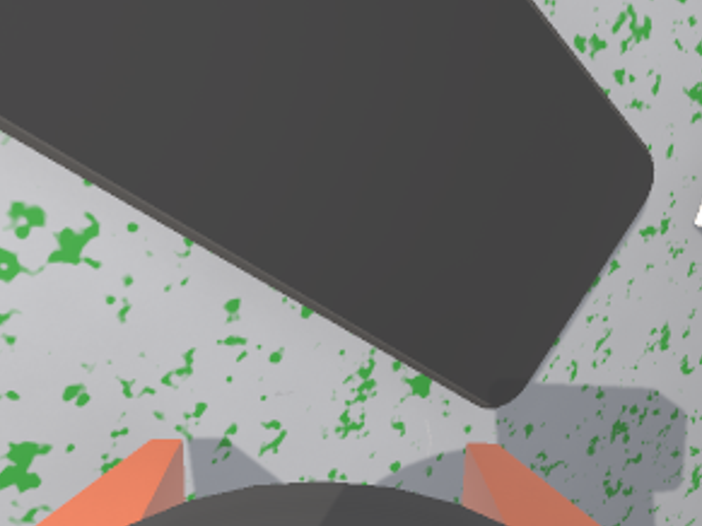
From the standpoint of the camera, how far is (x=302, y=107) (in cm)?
11.5

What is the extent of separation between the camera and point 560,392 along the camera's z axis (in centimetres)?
19.1

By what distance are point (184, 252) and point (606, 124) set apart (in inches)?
3.94

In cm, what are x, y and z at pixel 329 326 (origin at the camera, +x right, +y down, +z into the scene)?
(-0.5, 1.4, 14.3)

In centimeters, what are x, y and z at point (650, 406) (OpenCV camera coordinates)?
(9.6, 4.6, 21.7)

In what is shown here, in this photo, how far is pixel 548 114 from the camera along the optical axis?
14.5cm

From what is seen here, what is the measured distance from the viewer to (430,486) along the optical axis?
176 millimetres

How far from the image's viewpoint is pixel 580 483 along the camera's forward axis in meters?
0.211

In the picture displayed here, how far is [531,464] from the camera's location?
19.5cm

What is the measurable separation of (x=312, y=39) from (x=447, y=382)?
0.274ft

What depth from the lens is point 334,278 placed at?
0.130 m

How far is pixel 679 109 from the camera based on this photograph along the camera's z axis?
0.179 metres
